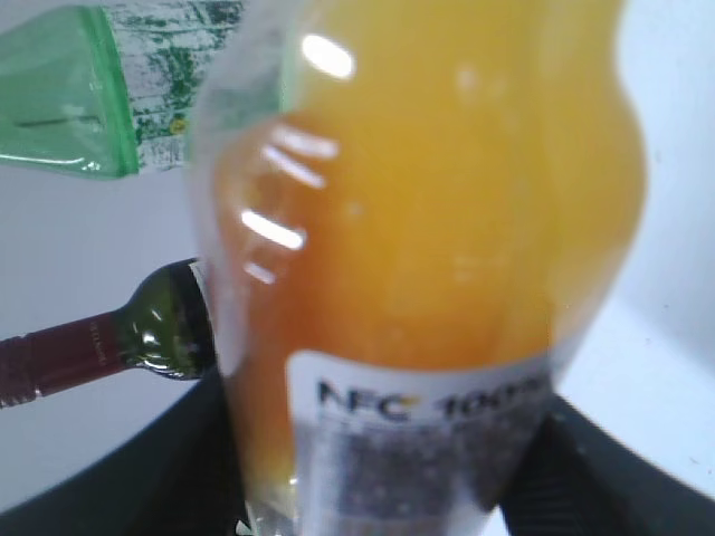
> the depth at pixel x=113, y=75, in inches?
About 7.2 inches
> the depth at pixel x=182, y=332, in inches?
About 11.2 inches
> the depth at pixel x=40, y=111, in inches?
About 7.4 inches
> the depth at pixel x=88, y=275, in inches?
About 16.5 inches
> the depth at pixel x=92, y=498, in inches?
About 2.7 inches
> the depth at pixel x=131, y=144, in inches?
About 7.7 inches
